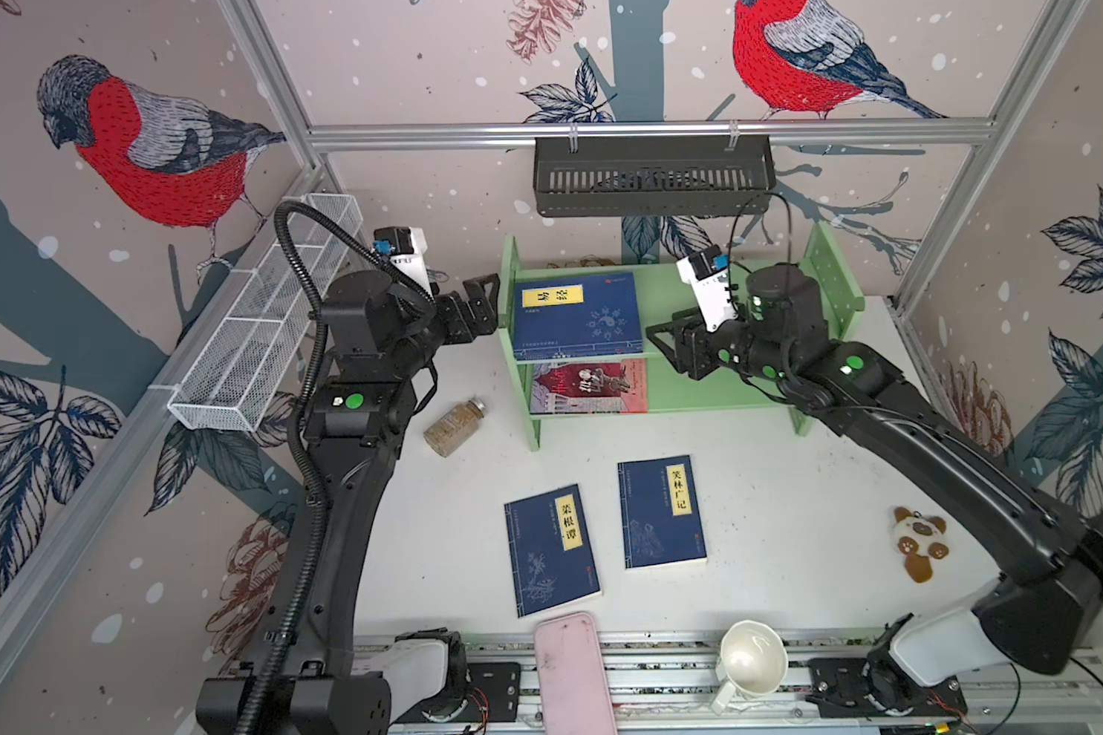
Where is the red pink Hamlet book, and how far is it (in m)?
(571, 387), 0.925 m
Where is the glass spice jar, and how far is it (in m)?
(444, 435), 0.959 m
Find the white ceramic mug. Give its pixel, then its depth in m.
(753, 658), 0.758 m
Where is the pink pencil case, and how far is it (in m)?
(576, 682), 0.731 m
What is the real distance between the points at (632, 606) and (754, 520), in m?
0.246
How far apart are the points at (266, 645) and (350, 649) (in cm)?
5.8
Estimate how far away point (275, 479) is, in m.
0.880
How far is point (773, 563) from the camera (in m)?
0.870
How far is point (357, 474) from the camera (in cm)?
45.5
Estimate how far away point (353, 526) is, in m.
0.442
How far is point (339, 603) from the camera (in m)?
0.413
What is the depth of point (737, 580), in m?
0.848
